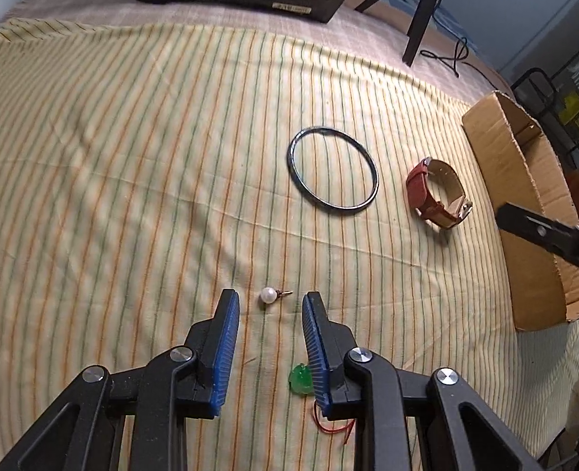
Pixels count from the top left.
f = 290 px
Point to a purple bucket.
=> no purple bucket in this image
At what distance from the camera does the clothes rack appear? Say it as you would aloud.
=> no clothes rack in this image
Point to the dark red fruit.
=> not in the image
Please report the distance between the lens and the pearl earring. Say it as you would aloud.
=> fifteen centimetres
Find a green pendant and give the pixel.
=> (298, 379)
